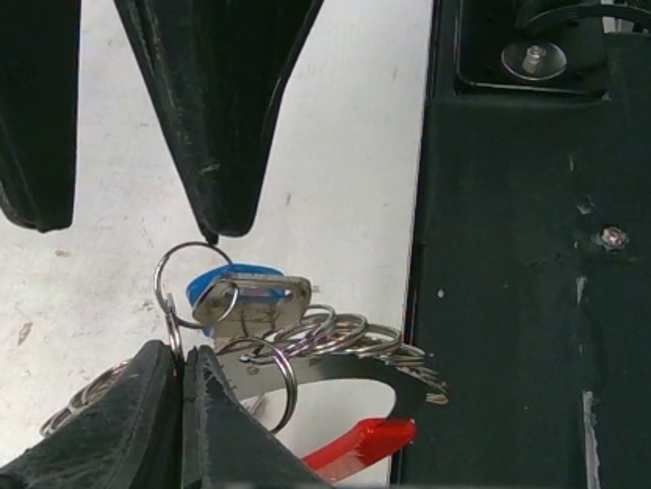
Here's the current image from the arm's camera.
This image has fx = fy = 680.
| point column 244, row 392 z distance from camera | 0.155 m |
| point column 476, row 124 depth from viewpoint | 0.345 m |
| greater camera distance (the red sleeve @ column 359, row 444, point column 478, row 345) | point column 478, row 345 |
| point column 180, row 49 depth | 0.098 m |
